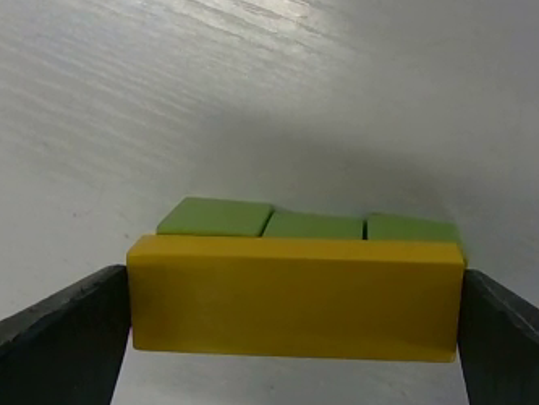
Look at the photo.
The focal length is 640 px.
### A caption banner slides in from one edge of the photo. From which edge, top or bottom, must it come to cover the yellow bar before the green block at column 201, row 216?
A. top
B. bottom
B

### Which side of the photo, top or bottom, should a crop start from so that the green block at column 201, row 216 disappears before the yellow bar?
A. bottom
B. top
B

